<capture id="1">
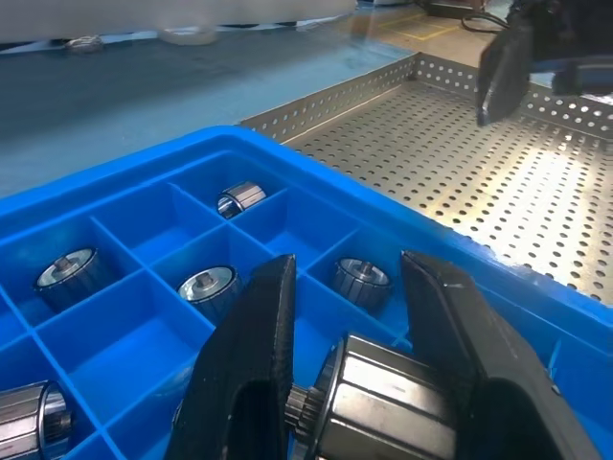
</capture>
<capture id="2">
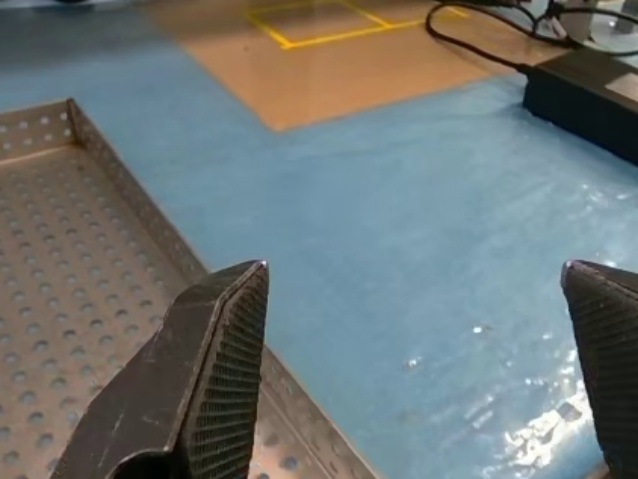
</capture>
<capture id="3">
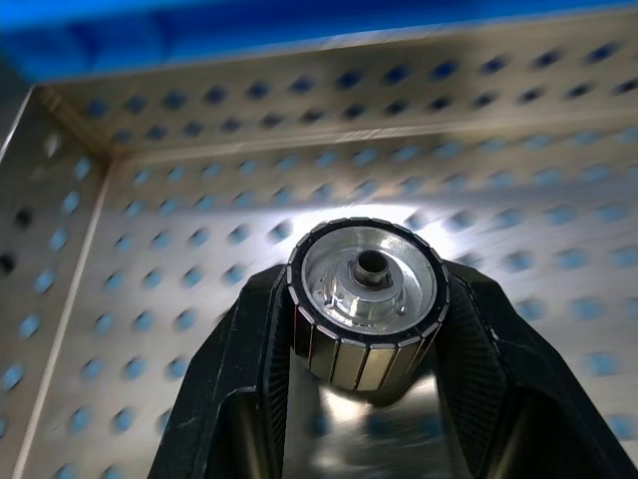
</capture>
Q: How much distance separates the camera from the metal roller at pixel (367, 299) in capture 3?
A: 3.1 in.
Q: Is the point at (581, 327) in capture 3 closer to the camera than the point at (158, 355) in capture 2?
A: No.
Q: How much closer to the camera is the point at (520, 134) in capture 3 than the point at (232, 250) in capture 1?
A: 3.4 in.
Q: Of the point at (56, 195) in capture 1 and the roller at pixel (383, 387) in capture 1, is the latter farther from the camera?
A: No.
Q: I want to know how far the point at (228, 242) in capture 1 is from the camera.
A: 8.7 in.
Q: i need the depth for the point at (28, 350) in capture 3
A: 4.7 in.
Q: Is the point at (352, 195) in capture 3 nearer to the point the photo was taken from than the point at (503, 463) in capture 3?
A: No.
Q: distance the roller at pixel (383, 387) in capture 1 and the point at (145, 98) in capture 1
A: 17.0 in.
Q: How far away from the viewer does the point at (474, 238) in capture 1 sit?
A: 11.3 in.
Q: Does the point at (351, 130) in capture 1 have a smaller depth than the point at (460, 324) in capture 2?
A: No.
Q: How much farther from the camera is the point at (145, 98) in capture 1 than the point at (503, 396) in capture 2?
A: 4.0 in.
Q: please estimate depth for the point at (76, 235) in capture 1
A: 8.0 in.
